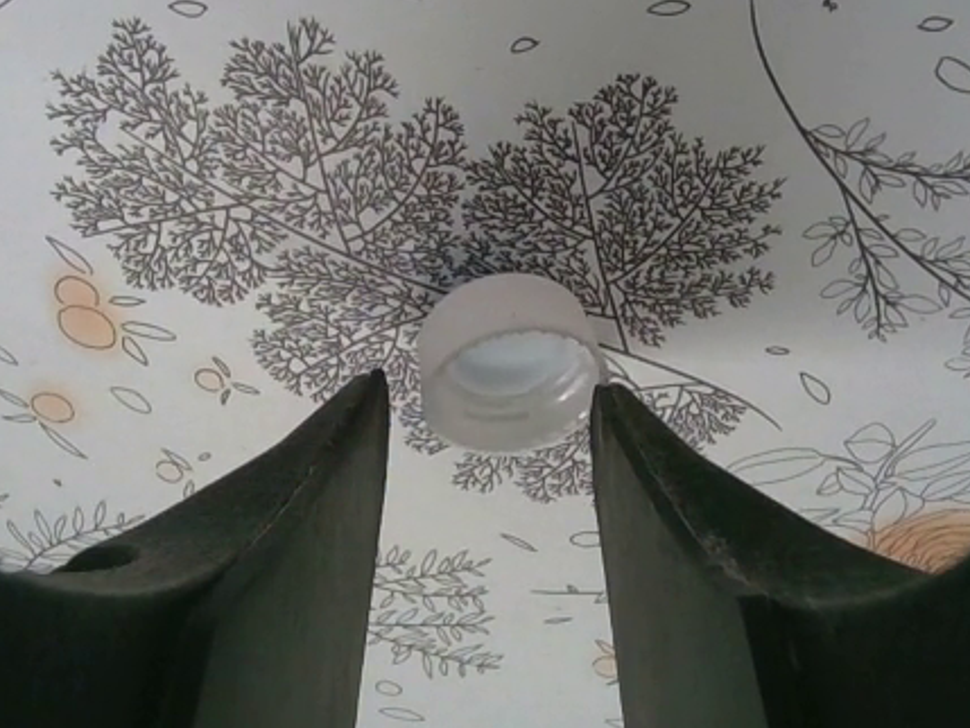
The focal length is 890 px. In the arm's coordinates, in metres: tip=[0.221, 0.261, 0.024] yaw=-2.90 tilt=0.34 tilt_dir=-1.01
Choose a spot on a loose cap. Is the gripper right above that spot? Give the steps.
Loose cap: at (509, 358)
Spot straight below the gripper: (491, 374)
Gap right in the image ≈ 0.003 m
Gap up in the image ≈ 0.001 m
Image right, in the arm's axes = (cos(yaw), sin(yaw)) = (cos(-2.90), sin(-2.90)) = (-0.971, -0.239)
Image up, in the arm's axes = (-sin(yaw), cos(yaw)) = (0.239, -0.971)
Move = gap right × image right + gap up × image up = 0.003 × (-0.971, -0.239) + 0.001 × (0.239, -0.971) = (-0.003, -0.002) m
Target = tip + move = (0.221, 0.261) + (-0.003, -0.002) = (0.218, 0.259) m
Length of the move = √((-0.003)² + (-0.002)²) = 0.004 m
Lined up (within 0.02 m)? 0.004 < 0.02, so yes
